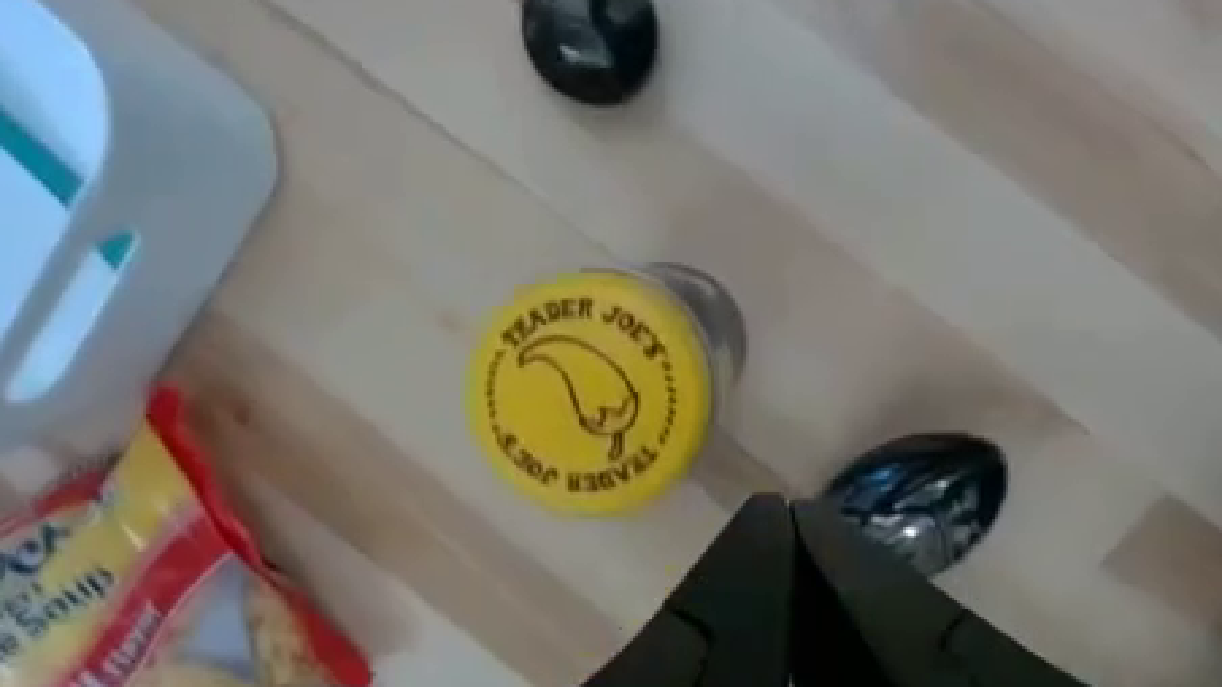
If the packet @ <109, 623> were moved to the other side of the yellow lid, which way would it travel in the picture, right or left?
Right.
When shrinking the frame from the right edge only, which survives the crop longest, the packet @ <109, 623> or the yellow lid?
The packet.
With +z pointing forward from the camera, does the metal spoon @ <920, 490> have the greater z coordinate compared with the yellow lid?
Yes.
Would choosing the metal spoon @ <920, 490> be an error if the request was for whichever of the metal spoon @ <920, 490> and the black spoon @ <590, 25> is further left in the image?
Yes.
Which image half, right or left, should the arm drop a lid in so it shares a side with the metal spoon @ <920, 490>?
Right.
